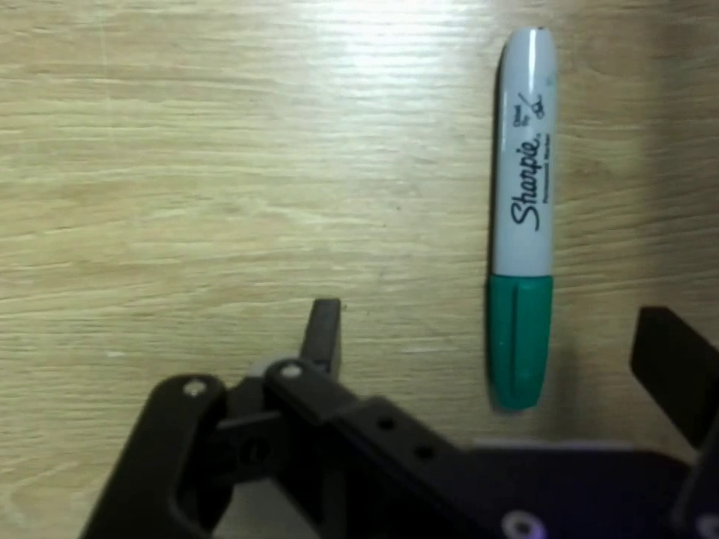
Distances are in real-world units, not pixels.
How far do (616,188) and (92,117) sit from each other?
194 millimetres

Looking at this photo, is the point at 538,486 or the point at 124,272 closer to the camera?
the point at 538,486

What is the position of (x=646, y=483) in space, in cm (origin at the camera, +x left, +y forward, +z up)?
(-4.6, 8.7, -3.4)

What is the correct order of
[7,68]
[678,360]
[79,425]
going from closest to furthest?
[678,360]
[7,68]
[79,425]

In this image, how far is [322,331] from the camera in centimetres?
13.6

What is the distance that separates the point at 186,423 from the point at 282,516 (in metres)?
0.14

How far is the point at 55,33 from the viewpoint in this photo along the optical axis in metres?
0.19

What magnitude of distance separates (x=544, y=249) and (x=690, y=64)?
0.291 feet

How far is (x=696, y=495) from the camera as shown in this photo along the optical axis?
0.242 ft

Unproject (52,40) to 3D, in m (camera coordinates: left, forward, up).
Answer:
(0.106, 0.193, 0.079)

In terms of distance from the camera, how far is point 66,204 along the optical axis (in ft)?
0.66

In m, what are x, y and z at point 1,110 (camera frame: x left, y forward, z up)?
(0.125, 0.196, 0.056)

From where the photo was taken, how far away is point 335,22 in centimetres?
19.5

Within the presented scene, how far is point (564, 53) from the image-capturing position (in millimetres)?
199

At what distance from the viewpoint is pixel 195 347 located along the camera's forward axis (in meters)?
0.21

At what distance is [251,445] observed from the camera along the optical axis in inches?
4.49

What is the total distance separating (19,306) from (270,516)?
125mm

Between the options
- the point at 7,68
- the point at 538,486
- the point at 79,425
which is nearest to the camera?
the point at 538,486

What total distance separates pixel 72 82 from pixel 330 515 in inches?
6.85

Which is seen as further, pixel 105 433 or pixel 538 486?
pixel 105 433

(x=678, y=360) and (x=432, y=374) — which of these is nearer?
(x=678, y=360)

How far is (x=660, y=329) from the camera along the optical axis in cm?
14.5
